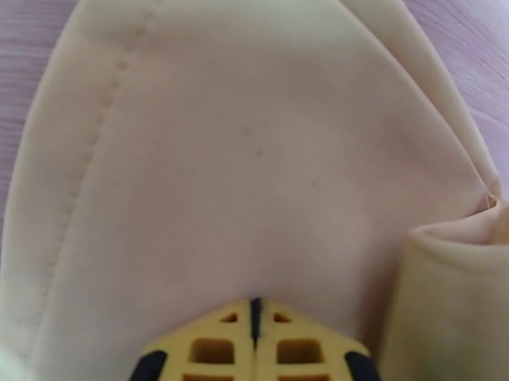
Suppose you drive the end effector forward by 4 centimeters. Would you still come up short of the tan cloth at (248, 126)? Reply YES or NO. NO
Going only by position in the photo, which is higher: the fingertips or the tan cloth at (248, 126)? the tan cloth at (248, 126)
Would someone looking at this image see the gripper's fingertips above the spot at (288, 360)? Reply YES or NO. YES
